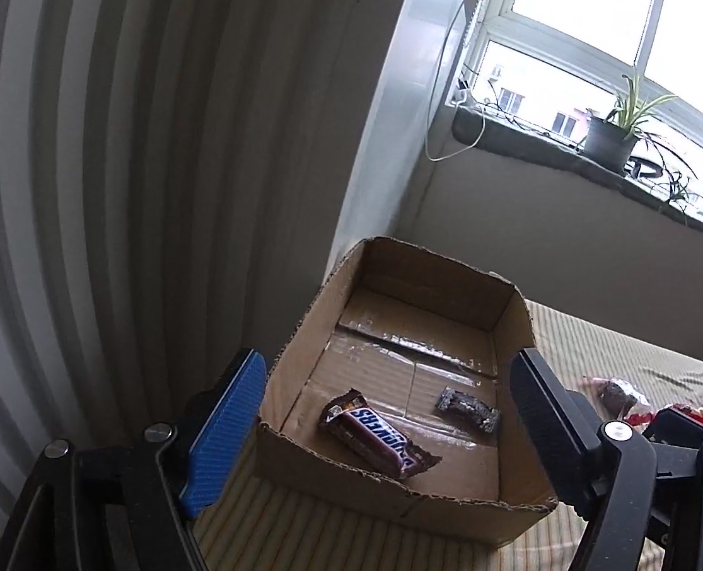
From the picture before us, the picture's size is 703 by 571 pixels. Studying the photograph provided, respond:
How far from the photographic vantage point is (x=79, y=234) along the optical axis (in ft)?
0.646

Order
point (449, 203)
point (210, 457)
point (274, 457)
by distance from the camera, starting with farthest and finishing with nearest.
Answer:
1. point (449, 203)
2. point (274, 457)
3. point (210, 457)

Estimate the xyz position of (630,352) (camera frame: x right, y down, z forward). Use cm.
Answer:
(37.1, 10.1, 41.8)

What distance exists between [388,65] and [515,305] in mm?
247

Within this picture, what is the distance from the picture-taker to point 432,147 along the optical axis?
2.621 feet

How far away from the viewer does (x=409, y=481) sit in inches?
8.53

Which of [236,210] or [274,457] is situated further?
[236,210]

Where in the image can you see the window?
(648, 39)

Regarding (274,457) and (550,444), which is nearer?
(550,444)

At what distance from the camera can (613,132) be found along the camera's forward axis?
713 millimetres

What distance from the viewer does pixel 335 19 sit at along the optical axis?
18.9 centimetres

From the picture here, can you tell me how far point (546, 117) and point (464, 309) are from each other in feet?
4.416

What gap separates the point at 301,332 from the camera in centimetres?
23.6

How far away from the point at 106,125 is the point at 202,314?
192 millimetres

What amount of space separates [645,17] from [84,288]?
6.264 ft

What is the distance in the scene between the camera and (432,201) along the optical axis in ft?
2.807

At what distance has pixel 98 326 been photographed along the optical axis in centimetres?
24.2

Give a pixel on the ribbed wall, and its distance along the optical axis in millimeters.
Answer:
[81,146], 170 millimeters

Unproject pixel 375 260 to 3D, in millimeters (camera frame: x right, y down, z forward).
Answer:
(24, -25, 383)
